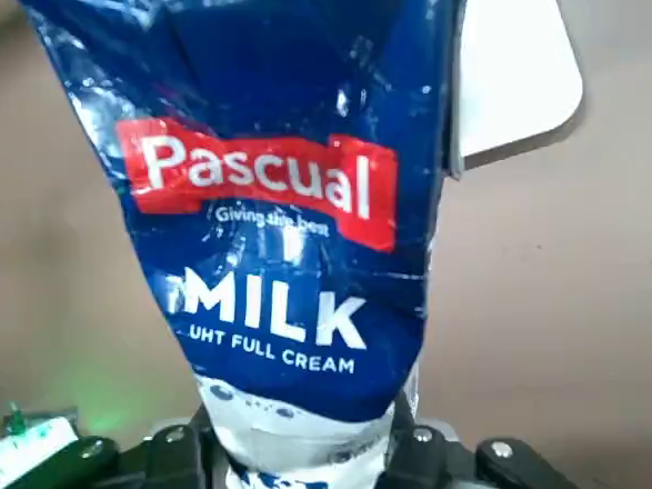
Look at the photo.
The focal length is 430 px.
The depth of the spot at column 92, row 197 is 59 cm.
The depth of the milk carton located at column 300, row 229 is 8 cm.
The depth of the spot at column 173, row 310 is 10 cm.
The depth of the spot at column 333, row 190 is 8 cm.
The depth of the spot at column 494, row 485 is 10 cm.
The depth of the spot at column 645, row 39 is 34 cm.
